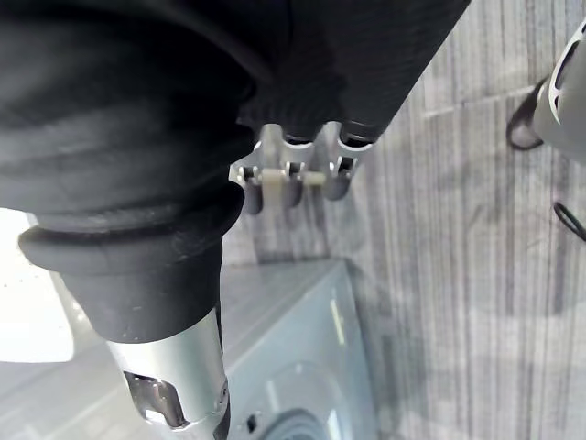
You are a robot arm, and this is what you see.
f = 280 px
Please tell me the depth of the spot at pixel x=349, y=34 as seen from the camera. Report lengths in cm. 6.2 centimeters
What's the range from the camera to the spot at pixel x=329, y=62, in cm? 7.0 centimeters
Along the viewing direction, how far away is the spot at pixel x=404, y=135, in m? 0.563 meters
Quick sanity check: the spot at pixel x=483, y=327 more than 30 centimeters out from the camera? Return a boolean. true
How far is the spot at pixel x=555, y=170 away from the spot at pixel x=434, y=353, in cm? 45.0 centimeters
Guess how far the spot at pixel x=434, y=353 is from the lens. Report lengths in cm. 65.3 centimeters
